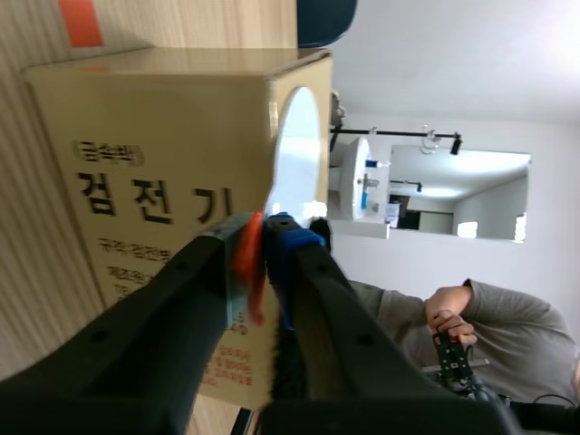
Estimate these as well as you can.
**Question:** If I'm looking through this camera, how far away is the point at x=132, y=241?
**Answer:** roughly 6.3 in

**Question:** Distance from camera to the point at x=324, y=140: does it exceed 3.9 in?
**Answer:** yes

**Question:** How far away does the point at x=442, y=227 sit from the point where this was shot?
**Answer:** roughly 101.0 in

